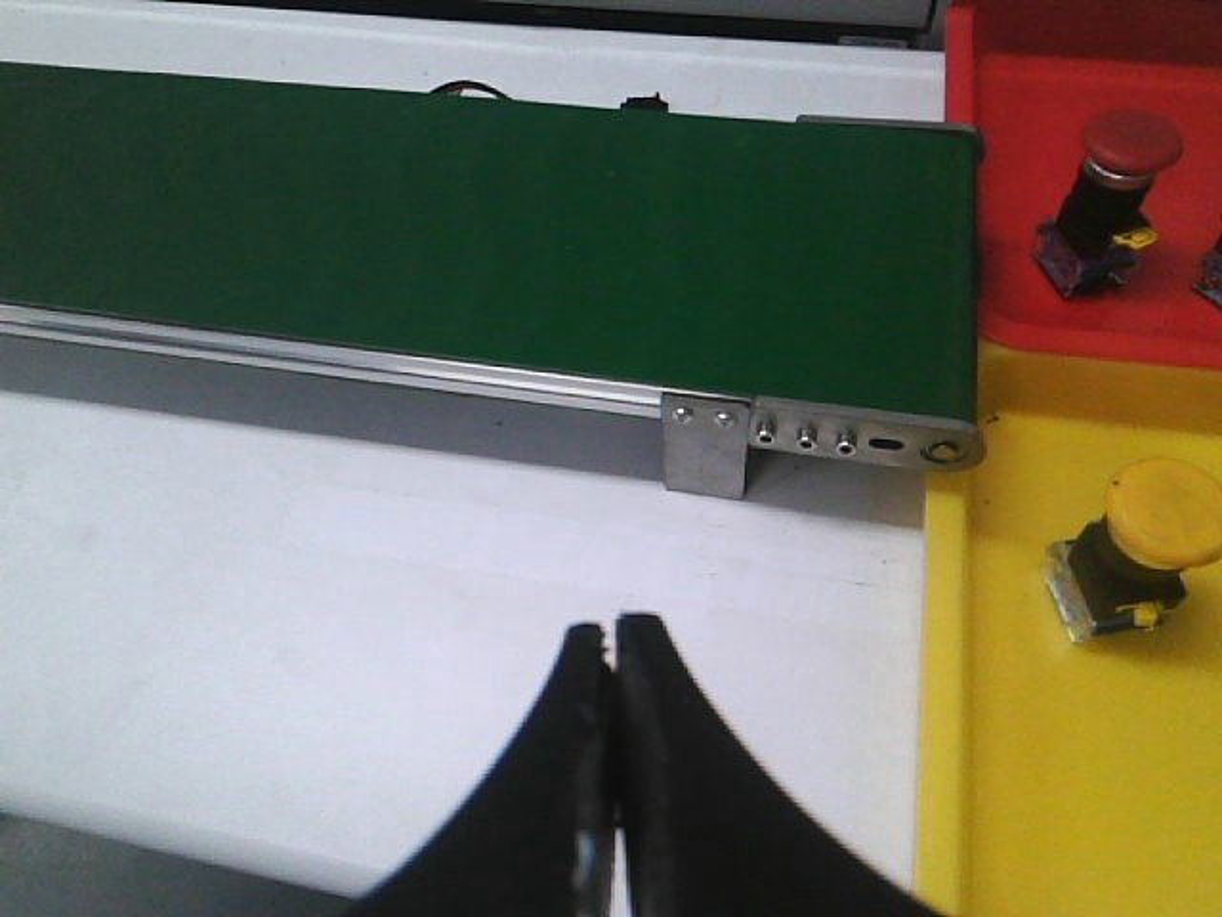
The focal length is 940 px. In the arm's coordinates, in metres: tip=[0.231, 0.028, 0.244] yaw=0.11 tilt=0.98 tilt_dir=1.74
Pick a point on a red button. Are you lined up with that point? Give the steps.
Red button: pixel (1131, 142)
Spot straight below the gripper: below the image
Offset right in the image ≈ 0.195 m
Offset up in the image ≈ 0.272 m
Image right, in the arm's axes = (cos(yaw), sin(yaw)) = (cos(0.11), sin(0.11)) = (0.994, 0.110)
Image up, in the arm's axes = (-sin(yaw), cos(yaw)) = (-0.110, 0.994)
Move = offset right × image right + offset up × image up = 0.195 × (0.994, 0.110) + 0.272 × (-0.110, 0.994) = (0.164, 0.292) m
New position = tip + move = (0.231, 0.028) + (0.164, 0.292) = (0.395, 0.320) m
Distance to move = √(0.164² + 0.292²) = 0.335 m
Lined up (within 0.02 m)? 0.335 ≥ 0.02, so no
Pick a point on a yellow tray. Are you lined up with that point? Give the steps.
Yellow tray: pixel (1072, 755)
Spot straight below the gripper: below the image
Offset right in the image ≈ 0.135 m
Offset up in the image ≈ 0.057 m
Image right, in the arm's axes = (cos(yaw), sin(yaw)) = (cos(0.11), sin(0.11)) = (0.994, 0.110)
Image up, in the arm's axes = (-sin(yaw), cos(yaw)) = (-0.110, 0.994)
Move = offset right × image right + offset up × image up = 0.135 × (0.994, 0.110) + 0.057 × (-0.110, 0.994) = (0.128, 0.072) m
New position = tip + move = (0.231, 0.028) + (0.128, 0.072) = (0.359, 0.100) m
Distance to move = √(0.128² + 0.072²) = 0.147 m
Lined up (within 0.02 m)? 0.147 ≥ 0.02, so no
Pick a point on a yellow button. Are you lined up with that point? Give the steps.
Yellow button: pixel (1165, 505)
Spot straight below the gripper: below the image
Offset right in the image ≈ 0.156 m
Offset up in the image ≈ 0.110 m
Image right, in the arm's axes = (cos(yaw), sin(yaw)) = (cos(0.11), sin(0.11)) = (0.994, 0.110)
Image up, in the arm's axes = (-sin(yaw), cos(yaw)) = (-0.110, 0.994)
Move = offset right × image right + offset up × image up = 0.156 × (0.994, 0.110) + 0.110 × (-0.110, 0.994) = (0.143, 0.127) m
New position = tip + move = (0.231, 0.028) + (0.143, 0.127) = (0.374, 0.155) m
Distance to move = √(0.143² + 0.127²) = 0.191 m
Lined up (within 0.02 m)? 0.191 ≥ 0.02, so no
